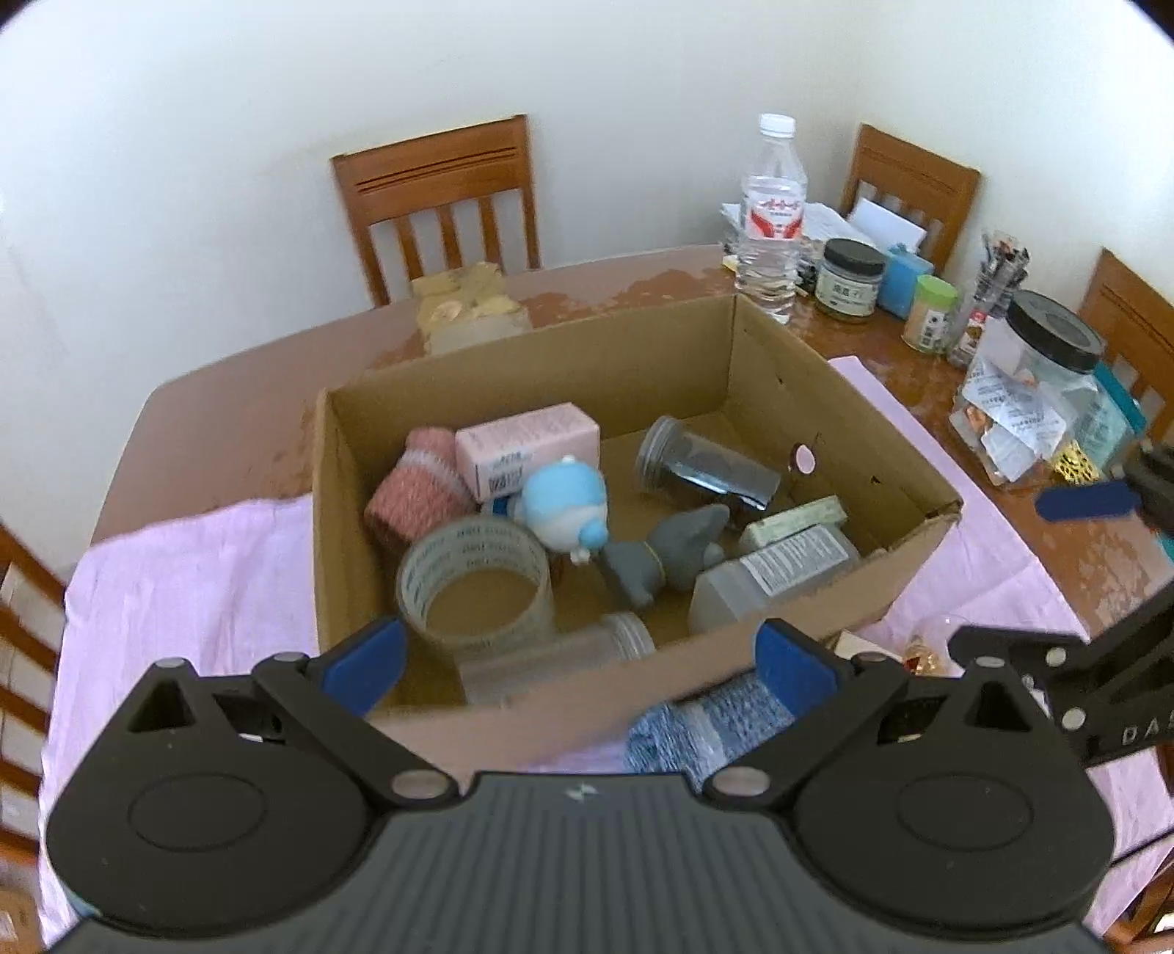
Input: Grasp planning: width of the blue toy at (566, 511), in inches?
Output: ~1.9 in
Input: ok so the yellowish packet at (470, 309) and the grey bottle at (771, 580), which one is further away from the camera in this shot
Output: the yellowish packet
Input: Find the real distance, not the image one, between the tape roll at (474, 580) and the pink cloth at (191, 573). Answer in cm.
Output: ~23.0 cm
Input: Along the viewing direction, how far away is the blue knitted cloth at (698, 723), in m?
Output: ~0.216 m
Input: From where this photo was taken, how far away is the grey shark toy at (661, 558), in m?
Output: ~0.290 m
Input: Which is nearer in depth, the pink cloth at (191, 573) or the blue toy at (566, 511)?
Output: the blue toy
